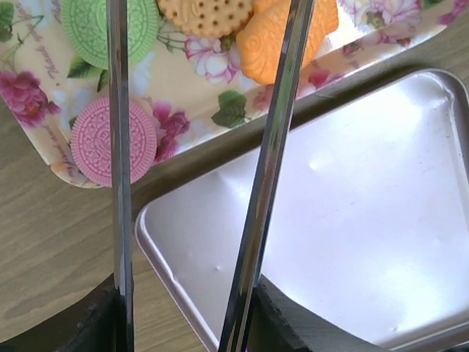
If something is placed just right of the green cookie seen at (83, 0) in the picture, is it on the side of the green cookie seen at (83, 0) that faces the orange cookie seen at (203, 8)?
yes
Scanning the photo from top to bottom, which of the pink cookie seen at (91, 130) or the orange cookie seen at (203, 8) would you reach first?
the orange cookie
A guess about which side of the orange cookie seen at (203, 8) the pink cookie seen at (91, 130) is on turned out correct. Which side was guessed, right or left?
left
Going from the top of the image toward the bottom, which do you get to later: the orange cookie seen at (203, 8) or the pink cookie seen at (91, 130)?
the pink cookie
